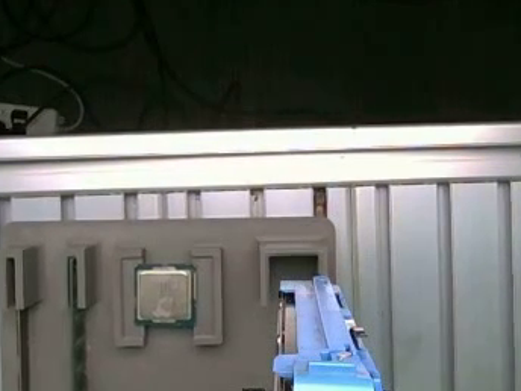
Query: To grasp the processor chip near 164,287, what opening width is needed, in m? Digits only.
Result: 0.034
